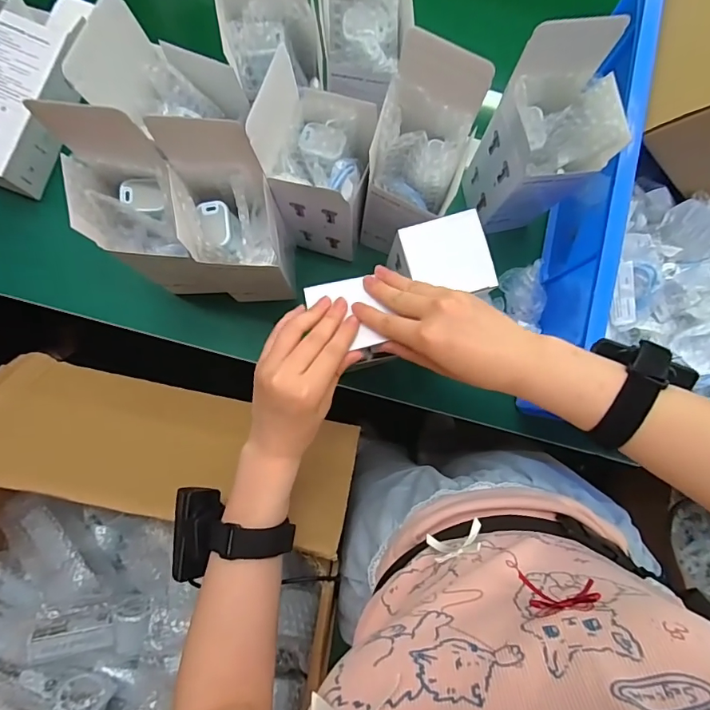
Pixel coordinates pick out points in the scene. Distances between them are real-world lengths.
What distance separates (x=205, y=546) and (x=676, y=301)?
54.4 cm

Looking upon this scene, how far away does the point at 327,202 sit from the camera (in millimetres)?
405

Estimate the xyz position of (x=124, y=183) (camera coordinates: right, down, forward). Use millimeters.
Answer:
(-192, -143, 392)

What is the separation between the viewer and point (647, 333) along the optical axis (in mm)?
507

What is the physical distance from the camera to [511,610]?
23.6cm

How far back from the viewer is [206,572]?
0.35 metres

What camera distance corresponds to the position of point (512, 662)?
19.7cm

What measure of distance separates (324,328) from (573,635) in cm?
24.5

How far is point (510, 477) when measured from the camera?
1.408 ft

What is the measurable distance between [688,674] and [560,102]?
16.71 inches

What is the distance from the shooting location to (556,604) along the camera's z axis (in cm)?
22.4

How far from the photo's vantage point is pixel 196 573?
35.6cm

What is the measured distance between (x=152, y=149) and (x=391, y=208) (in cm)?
19.8

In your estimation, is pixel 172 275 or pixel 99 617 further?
pixel 99 617

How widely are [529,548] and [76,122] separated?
0.43m

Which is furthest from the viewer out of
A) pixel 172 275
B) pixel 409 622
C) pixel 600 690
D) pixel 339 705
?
pixel 172 275

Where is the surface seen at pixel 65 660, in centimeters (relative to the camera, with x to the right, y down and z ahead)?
(-38.4, 40.6, 60.3)

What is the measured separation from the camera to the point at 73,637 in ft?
2.01

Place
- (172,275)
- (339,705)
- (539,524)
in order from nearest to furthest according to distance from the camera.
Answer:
(339,705), (539,524), (172,275)

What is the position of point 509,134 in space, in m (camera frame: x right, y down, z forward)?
(0.137, -0.195, 0.405)

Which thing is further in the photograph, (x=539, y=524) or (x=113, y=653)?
(x=113, y=653)

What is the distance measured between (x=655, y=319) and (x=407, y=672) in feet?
1.60

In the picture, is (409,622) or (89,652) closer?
(409,622)
